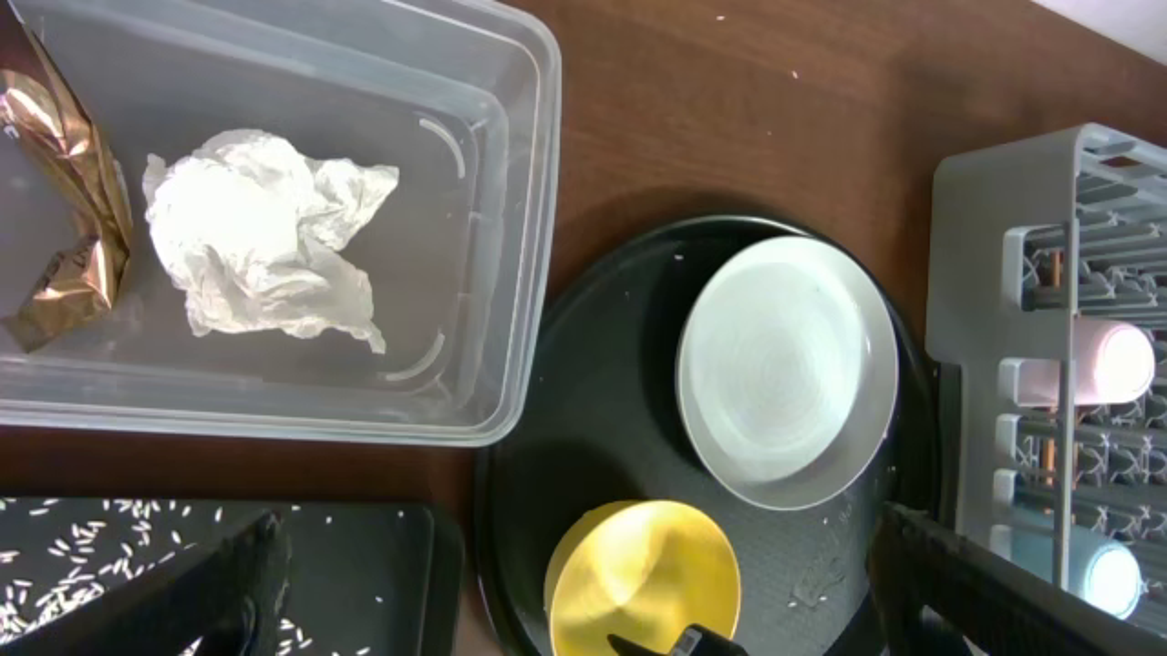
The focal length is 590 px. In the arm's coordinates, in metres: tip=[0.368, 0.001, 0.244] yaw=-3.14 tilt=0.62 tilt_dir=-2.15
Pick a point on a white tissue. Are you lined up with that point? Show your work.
White tissue: at (265, 237)
Where the gripper would land if lowered straight down: (420, 410)
Offset right in the image ≈ -0.075 m
Offset up in the image ≈ 0.083 m
Image right, in the arm's axes = (cos(yaw), sin(yaw)) = (cos(-3.14), sin(-3.14)) = (-1.000, -0.002)
Image up, in the arm's axes = (-sin(yaw), cos(yaw)) = (0.002, -1.000)
Move = offset right × image right + offset up × image up = -0.075 × (-1.000, -0.002) + 0.083 × (0.002, -1.000) = (0.075, -0.083) m
New position = tip + move = (0.368, 0.001) + (0.075, -0.083) = (0.443, -0.082) m
Distance to move = √(0.075² + (-0.083)²) = 0.112 m
Lined up (within 0.02 m)? 0.112 ≥ 0.02, so no
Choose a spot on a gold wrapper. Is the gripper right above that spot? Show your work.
Gold wrapper: at (99, 194)
Where the gripper would land if lowered straight down: (420, 410)
Offset right in the image ≈ -0.141 m
Offset up in the image ≈ 0.097 m
Image right, in the arm's axes = (cos(yaw), sin(yaw)) = (cos(-3.14), sin(-3.14)) = (-1.000, -0.002)
Image up, in the arm's axes = (-sin(yaw), cos(yaw)) = (0.002, -1.000)
Move = offset right × image right + offset up × image up = -0.141 × (-1.000, -0.002) + 0.097 × (0.002, -1.000) = (0.141, -0.097) m
New position = tip + move = (0.368, 0.001) + (0.141, -0.097) = (0.509, -0.096) m
Distance to move = √(0.141² + (-0.097)²) = 0.171 m
Lined up (within 0.02 m)? 0.171 ≥ 0.02, so no
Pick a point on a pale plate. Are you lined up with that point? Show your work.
Pale plate: at (784, 374)
Where the gripper would land if lowered straight down: (420, 410)
Offset right in the image ≈ 0.253 m
Offset up in the image ≈ 0.020 m
Image right, in the arm's axes = (cos(yaw), sin(yaw)) = (cos(-3.14), sin(-3.14)) = (-1.000, -0.002)
Image up, in the arm's axes = (-sin(yaw), cos(yaw)) = (0.002, -1.000)
Move = offset right × image right + offset up × image up = 0.253 × (-1.000, -0.002) + 0.020 × (0.002, -1.000) = (-0.253, -0.021) m
New position = tip + move = (0.368, 0.001) + (-0.253, -0.021) = (0.115, -0.020) m
Distance to move = √((-0.253)² + (-0.021)²) = 0.254 m
Lined up (within 0.02 m)? 0.254 ≥ 0.02, so no
